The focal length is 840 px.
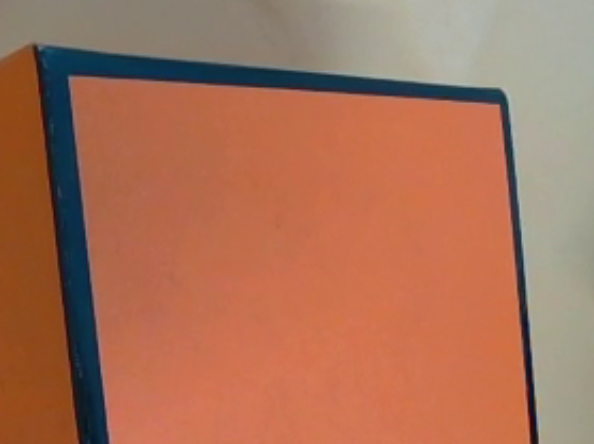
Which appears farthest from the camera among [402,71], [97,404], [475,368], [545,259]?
[545,259]

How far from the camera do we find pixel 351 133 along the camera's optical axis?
0.20m

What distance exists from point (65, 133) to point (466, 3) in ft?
0.84

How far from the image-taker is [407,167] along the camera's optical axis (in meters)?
0.21

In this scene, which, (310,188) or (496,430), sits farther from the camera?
(496,430)

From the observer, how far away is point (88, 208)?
5.85 inches

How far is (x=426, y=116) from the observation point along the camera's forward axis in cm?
22.0

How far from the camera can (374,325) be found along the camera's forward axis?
7.81 inches

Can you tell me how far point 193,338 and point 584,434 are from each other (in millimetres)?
304

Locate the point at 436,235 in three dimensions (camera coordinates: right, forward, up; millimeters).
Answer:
(36, 218, -4)

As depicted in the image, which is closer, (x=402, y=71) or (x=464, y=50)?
(x=402, y=71)

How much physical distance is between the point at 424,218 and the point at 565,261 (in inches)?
8.46

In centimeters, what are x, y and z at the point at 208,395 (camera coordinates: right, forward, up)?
(-1.8, 16.2, -3.4)

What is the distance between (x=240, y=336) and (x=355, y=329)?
35mm

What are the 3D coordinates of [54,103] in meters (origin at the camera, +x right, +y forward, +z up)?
(-0.043, 0.146, 0.021)

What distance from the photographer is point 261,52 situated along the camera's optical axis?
0.28 m

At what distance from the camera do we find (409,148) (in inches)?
8.40

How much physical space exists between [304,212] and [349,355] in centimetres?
3.5

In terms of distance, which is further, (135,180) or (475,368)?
(475,368)

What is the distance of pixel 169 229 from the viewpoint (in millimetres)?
160

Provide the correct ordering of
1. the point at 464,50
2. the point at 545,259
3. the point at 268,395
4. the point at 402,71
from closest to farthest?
the point at 268,395, the point at 402,71, the point at 464,50, the point at 545,259

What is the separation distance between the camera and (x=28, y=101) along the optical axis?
149 millimetres

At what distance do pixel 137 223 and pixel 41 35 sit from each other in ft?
0.30
